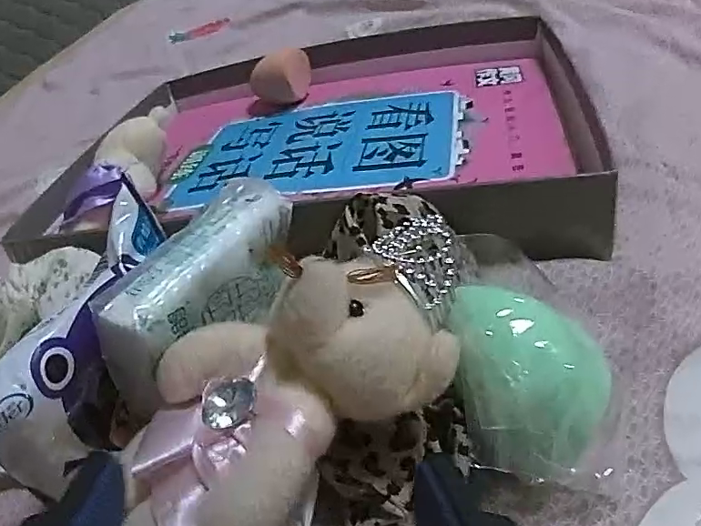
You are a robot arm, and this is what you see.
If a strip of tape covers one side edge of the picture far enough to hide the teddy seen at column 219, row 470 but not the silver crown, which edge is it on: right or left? Left.
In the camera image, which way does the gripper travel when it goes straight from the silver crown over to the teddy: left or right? Left.
